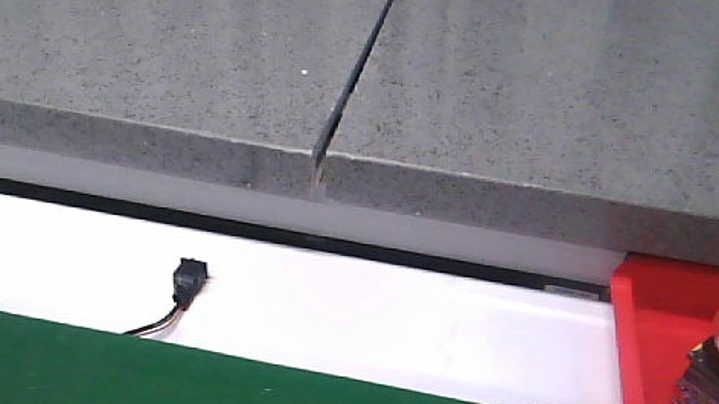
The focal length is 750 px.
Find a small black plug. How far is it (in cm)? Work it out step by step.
Position in the image: (189, 276)
Edges: (191, 259), (191, 304)
Apparent size = 304 − 259 = 45 px
Real size ≈ 3.3 cm
Depth = focal length × real size ÷ apparent size = 750 × 3.3 ÷ 45 = 55.0 cm
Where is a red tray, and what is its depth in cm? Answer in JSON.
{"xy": [667, 302], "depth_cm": 53.1}
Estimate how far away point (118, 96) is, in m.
0.549
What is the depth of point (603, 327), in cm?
52.9
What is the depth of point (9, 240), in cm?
57.3
